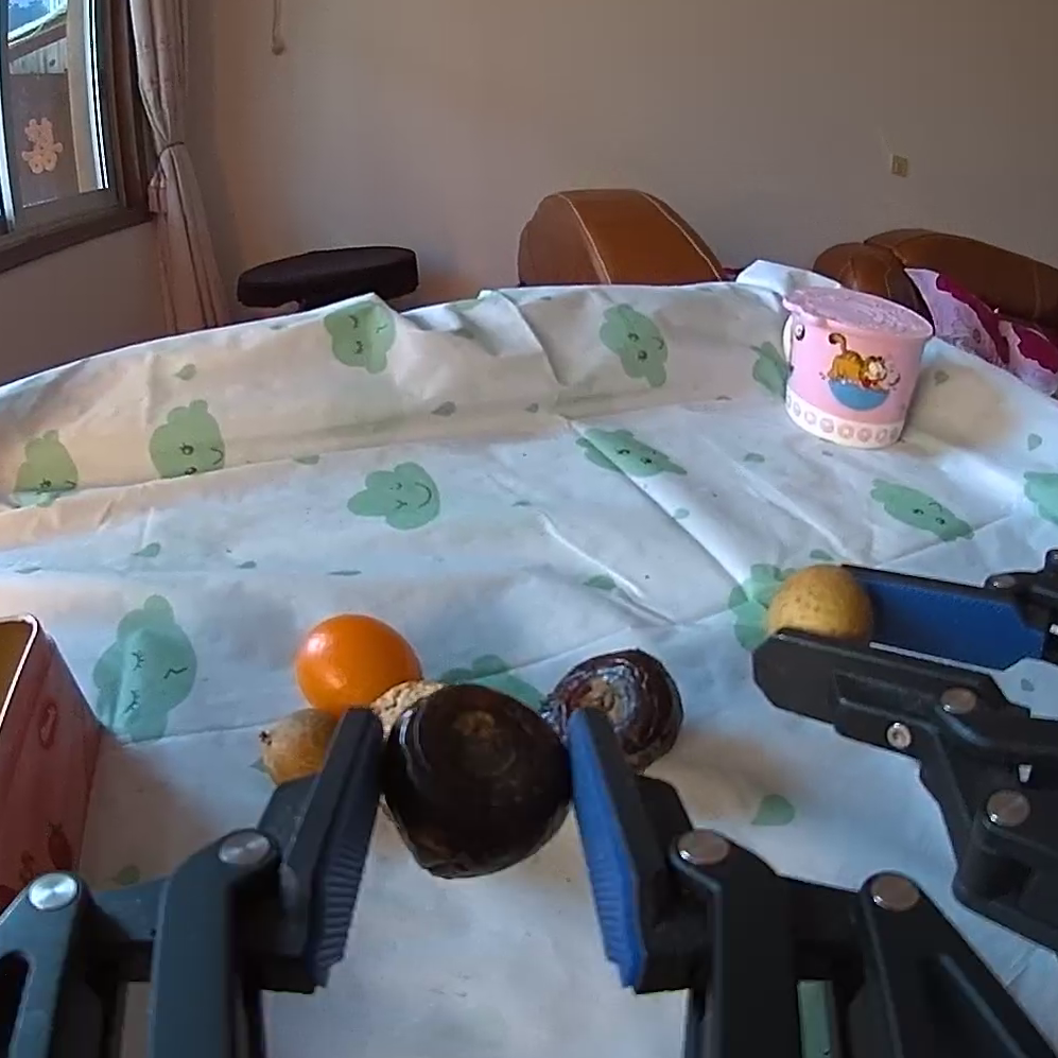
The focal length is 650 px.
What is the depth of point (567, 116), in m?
1.927
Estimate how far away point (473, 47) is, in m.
1.778
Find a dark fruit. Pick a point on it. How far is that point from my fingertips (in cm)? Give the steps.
Where the fingertips would meet: pixel (473, 730), depth ≈ 13.1 cm
Dark fruit: pixel (471, 772), depth ≈ 10.8 cm
Forward = object depth - fingertip depth = 10.8 - 13.1 = -2.3 cm
Right of the fingertips ≈ 0.0 cm
Down from the fingertips ≈ 0.2 cm
Straight-line distance = √(forward² + right² + down²) = √((-2.3)² + 0.0² + 0.2²) = 2.3 cm
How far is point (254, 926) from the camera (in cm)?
6.7
